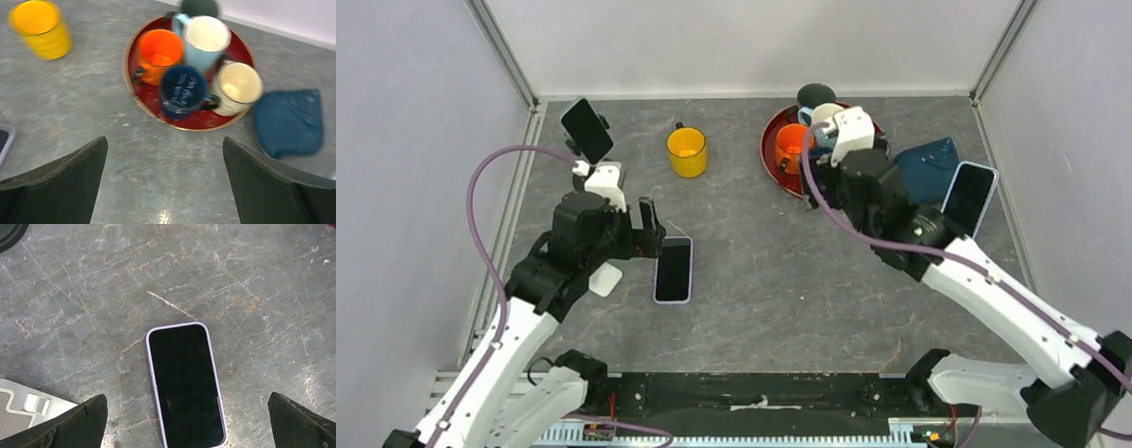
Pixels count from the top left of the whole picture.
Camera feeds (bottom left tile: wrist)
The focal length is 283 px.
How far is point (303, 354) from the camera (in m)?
0.373
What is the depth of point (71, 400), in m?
0.314
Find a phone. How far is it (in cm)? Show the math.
Location: (185, 387)
Edges: (154, 395), (218, 382)
Size in the image = sqrt((218 - 154)^2 + (395 - 382)^2) = 65 px
True size ≈ 7.7 cm
Depth = focal length * true size / size in the image = 283 * 7.7 / 65 = 33.5 cm
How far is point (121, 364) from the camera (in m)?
0.328
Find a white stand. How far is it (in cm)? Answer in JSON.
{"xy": [18, 406], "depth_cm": 24.6}
